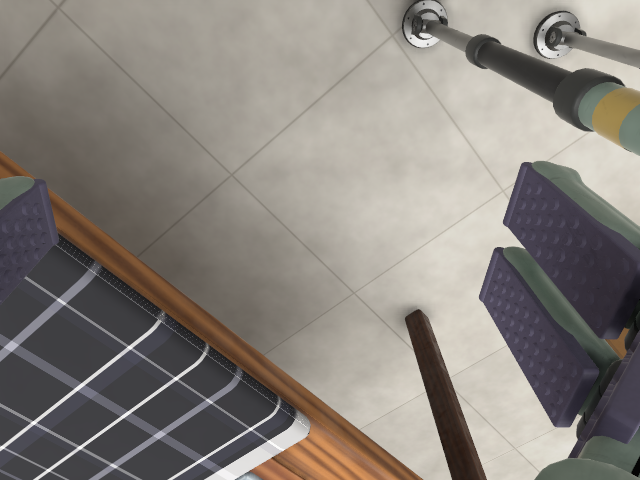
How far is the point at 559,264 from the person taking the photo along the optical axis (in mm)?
106

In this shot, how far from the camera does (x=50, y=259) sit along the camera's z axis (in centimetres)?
39.8

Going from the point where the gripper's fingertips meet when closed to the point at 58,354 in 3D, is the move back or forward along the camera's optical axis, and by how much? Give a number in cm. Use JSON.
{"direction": "forward", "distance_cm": 32.1}

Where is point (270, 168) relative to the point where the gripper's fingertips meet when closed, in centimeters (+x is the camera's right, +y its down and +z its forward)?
(-11.4, -17.4, 106.3)

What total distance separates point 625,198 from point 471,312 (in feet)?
1.71

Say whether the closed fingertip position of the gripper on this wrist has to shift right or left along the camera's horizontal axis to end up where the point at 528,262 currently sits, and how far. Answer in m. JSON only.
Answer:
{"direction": "right", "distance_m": 0.066}

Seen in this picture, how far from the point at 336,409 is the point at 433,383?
22.10 inches

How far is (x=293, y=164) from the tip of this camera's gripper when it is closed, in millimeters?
1077

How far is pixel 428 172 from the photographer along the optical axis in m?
1.22

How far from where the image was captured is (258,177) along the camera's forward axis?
1204mm

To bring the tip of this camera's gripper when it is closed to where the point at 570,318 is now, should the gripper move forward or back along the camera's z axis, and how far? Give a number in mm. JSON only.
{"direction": "back", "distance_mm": 21}

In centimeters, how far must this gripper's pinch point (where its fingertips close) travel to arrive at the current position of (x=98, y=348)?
39.2

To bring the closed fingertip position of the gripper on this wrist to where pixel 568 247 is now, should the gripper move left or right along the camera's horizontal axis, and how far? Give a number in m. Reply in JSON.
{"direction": "right", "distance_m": 0.063}

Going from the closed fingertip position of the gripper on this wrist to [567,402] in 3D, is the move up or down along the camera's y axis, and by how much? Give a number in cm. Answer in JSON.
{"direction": "down", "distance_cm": 3.9}

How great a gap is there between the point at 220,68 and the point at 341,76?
10.73 inches

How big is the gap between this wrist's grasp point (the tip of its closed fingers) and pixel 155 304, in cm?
37.2

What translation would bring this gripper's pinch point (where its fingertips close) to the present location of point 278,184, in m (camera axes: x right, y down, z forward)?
(-0.096, -0.137, 1.086)

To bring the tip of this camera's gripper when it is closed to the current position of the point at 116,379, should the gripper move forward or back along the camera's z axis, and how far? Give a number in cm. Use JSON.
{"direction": "forward", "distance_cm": 34.1}

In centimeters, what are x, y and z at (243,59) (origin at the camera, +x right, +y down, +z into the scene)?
(-17.0, -40.1, 105.8)

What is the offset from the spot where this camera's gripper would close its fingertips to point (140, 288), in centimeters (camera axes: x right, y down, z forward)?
(-16.2, 5.1, 32.6)
